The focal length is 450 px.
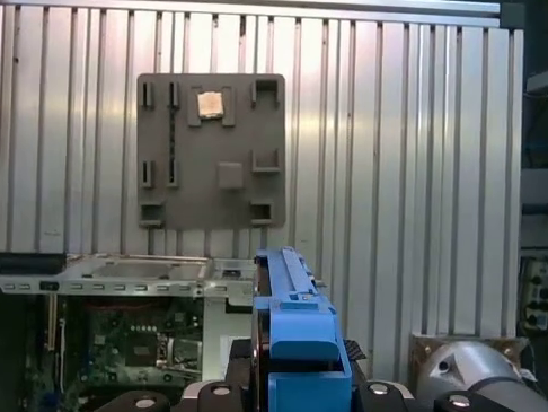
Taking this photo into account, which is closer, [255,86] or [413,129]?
[255,86]

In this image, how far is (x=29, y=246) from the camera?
0.62m

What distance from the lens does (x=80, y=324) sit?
0.58 meters

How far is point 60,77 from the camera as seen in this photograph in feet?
2.01

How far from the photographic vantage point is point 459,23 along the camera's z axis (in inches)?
25.65

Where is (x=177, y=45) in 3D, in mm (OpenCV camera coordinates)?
(-138, -229, 626)

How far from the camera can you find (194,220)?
62.6 cm

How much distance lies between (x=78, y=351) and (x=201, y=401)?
55.0cm

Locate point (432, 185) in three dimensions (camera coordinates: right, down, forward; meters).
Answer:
(0.231, -0.030, 0.656)

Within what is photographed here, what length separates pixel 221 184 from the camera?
576mm

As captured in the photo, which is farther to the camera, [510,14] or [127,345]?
[510,14]

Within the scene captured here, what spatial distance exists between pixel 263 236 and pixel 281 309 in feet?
1.68

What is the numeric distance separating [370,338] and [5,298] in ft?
1.60

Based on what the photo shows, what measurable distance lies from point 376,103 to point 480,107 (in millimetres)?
158

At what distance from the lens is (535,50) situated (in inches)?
60.11

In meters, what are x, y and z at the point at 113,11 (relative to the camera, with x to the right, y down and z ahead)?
(-0.229, -0.276, 0.618)

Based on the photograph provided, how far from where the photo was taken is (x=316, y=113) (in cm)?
64.1

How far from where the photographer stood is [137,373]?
0.62m

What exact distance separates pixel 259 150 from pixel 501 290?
411mm

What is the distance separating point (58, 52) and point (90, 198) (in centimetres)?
21.1
